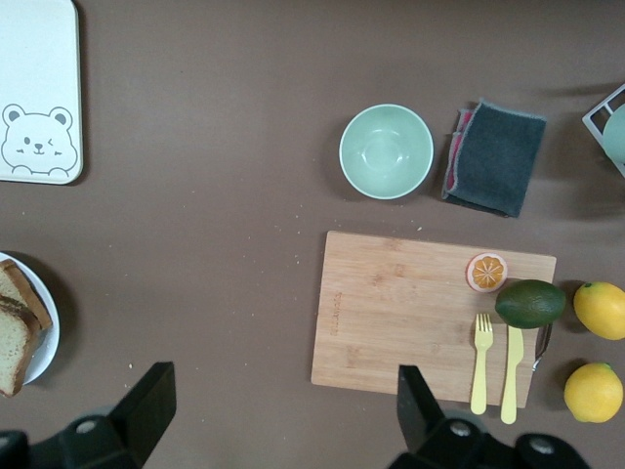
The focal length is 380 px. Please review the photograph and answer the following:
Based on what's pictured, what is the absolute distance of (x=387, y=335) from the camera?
561mm

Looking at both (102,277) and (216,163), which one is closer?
(216,163)

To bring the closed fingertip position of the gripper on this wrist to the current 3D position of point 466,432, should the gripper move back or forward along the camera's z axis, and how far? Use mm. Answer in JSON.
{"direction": "back", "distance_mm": 62}

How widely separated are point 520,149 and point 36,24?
2.285ft

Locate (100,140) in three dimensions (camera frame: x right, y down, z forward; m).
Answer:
(-0.317, -0.141, 0.552)

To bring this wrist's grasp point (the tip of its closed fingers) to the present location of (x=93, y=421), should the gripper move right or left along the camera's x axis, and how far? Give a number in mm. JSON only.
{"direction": "left", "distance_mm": 53}

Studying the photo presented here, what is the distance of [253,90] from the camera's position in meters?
0.532

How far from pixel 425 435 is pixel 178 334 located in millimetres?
549

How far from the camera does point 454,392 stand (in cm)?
56.9

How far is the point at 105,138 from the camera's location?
0.552 meters

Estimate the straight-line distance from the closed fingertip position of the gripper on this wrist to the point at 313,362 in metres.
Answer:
0.430

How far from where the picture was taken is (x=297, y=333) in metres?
0.581

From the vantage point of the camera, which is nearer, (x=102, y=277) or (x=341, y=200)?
(x=341, y=200)

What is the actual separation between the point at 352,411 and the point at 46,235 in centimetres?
55.0

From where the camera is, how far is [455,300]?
54.6 cm

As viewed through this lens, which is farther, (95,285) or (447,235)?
(95,285)

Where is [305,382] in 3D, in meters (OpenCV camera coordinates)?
(-0.015, 0.230, 0.593)

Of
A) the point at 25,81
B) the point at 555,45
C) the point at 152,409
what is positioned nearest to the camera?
the point at 152,409

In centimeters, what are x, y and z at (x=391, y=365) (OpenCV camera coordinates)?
(11.5, 19.6, 56.8)

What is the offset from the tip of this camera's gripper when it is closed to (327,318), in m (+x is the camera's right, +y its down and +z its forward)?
(0.030, 0.062, 0.398)

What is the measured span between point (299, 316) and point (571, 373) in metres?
0.423

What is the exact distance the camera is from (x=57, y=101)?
54.3 centimetres

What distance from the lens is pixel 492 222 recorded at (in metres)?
0.541

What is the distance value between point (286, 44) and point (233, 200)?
9.08 inches

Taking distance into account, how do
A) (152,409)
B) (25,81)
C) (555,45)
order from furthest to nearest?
(25,81)
(555,45)
(152,409)

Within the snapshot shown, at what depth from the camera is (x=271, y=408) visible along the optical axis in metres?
0.603

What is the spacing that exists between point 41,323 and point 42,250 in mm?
112
